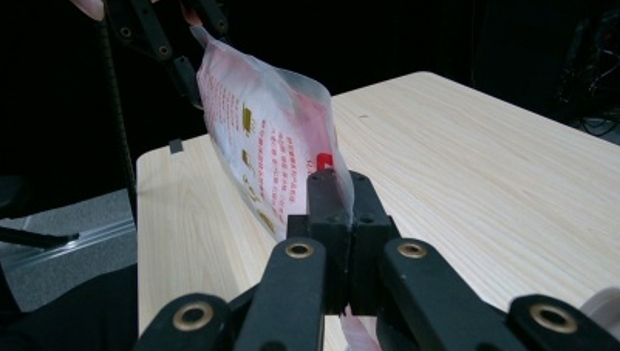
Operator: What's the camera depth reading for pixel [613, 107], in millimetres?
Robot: 1593 millimeters
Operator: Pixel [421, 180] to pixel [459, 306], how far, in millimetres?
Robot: 389 millimeters
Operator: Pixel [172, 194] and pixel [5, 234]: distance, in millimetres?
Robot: 1222 millimeters
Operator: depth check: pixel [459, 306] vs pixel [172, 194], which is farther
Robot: pixel [172, 194]
